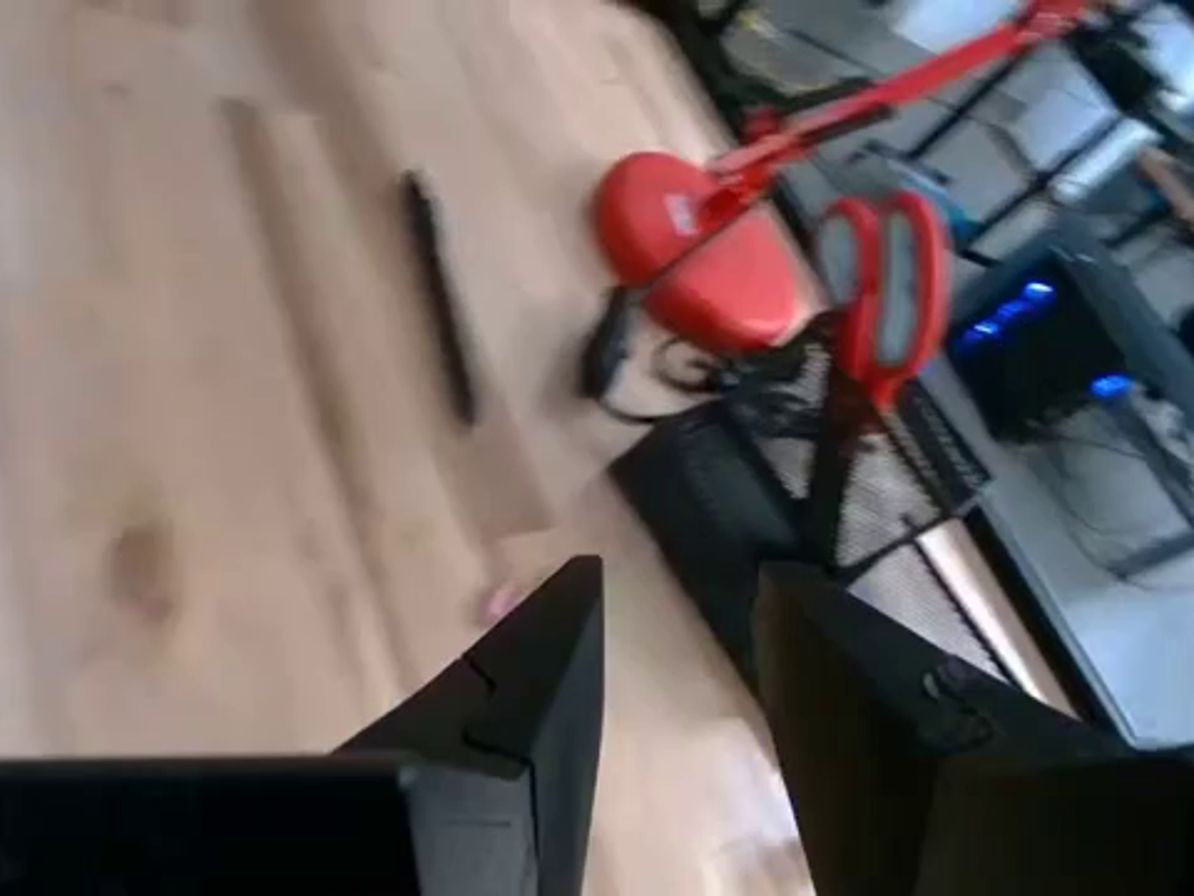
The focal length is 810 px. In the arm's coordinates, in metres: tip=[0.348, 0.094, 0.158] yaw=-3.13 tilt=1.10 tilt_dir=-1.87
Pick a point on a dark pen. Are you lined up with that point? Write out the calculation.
Dark pen: at (436, 294)
Where the gripper would land, going straight down: (335, 833)
Offset right in the image ~ -0.002 m
Offset up in the image ~ 0.227 m
Image right, in the arm's axes = (cos(yaw), sin(yaw)) = (cos(-3.13), sin(-3.13)) = (-1.000, -0.012)
Image up, in the arm's axes = (-sin(yaw), cos(yaw)) = (0.012, -1.000)
Move = offset right * image right + offset up * image up = -0.002 * (-1.000, -0.012) + 0.227 * (0.012, -1.000) = (0.005, -0.227) m
New position = tip + move = (0.348, 0.094) + (0.005, -0.227) = (0.353, -0.133) m
Length of the move = sqrt(0.005**2 + (-0.227)**2) = 0.227 m
Lined up (within 0.02 m)? 0.227 >= 0.02, so no
